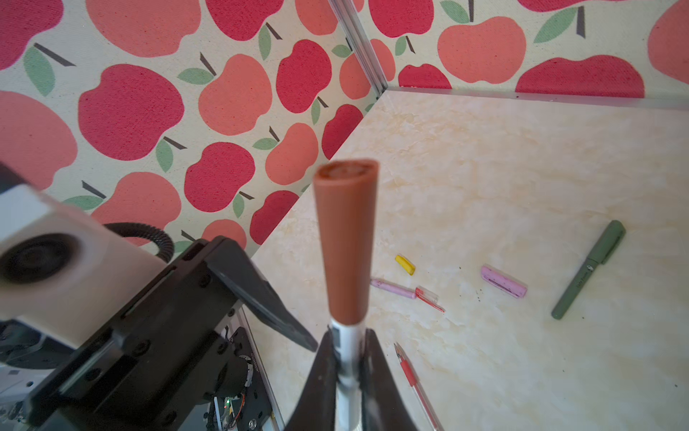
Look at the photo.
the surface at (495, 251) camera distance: 36.4 centimeters
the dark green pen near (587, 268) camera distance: 29.1 centimeters
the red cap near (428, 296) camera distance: 38.1 centimeters
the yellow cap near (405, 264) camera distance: 42.1 centimeters
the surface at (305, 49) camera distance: 64.6 centimeters
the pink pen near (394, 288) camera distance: 41.2 centimeters
